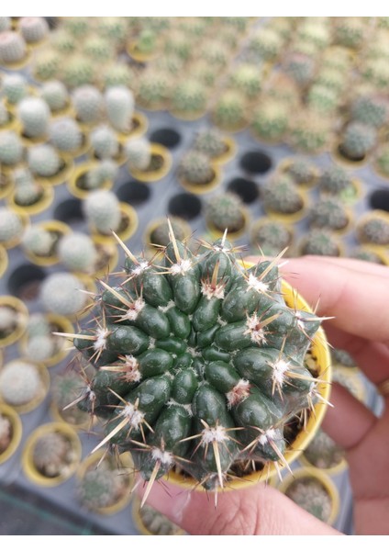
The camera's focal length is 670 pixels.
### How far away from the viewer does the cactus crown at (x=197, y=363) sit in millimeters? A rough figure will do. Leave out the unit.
163

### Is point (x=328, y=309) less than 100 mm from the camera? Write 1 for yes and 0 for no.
0

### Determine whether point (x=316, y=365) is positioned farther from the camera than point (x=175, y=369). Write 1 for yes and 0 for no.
1

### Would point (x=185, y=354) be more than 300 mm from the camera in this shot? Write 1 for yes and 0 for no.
0

